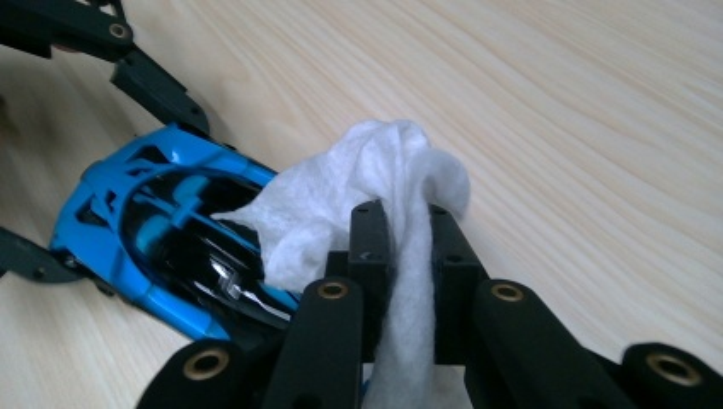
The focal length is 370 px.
**Quick one: the crumpled white wipe located at (358,196) nearer the lens than pixel (722,258)?
[a] Yes
[b] No**
[a] Yes

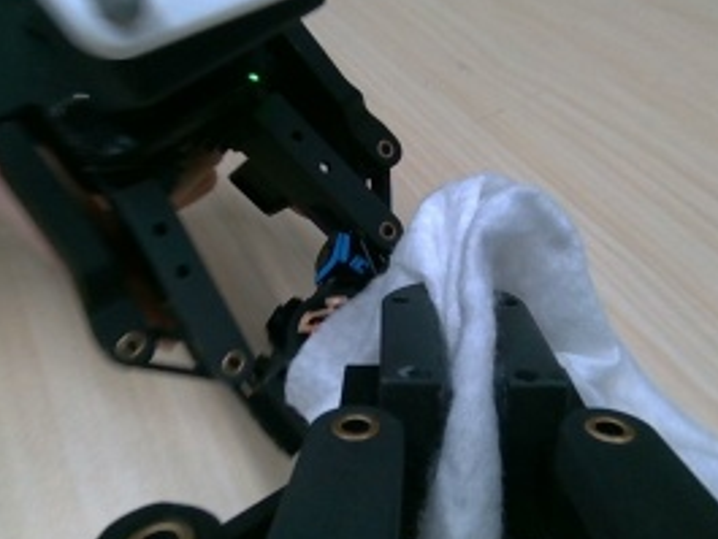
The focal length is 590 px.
**Quick one: pixel (383,445) nearer the lens than the car located at (340,261)?
[a] No
[b] Yes**
[b] Yes

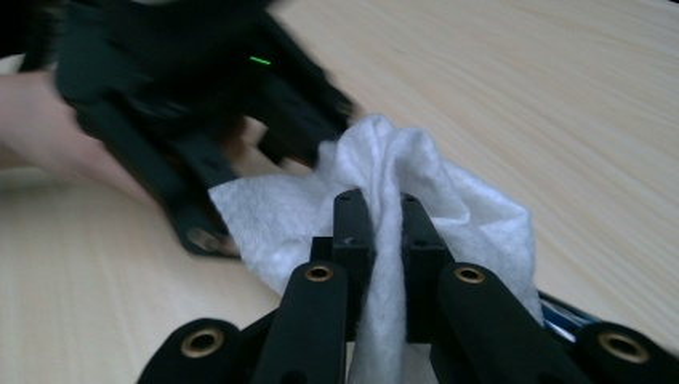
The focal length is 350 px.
**Quick one: pixel (678,261) nearer the lens than the wipe located at (401,172)?
[a] No
[b] Yes**
[a] No

